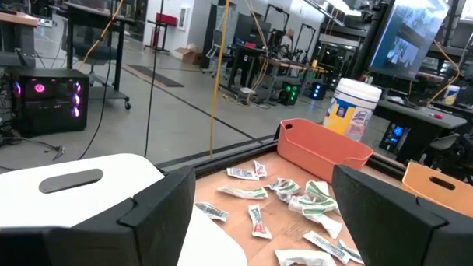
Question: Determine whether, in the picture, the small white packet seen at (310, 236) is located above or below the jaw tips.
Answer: Below

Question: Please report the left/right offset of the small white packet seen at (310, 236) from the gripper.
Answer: Right by 8.9 cm

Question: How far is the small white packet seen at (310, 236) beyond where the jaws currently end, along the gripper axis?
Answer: Roughly 18.2 cm

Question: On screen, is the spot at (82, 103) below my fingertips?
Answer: No

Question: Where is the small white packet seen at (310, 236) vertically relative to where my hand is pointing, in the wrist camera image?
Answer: Down by 20.4 cm

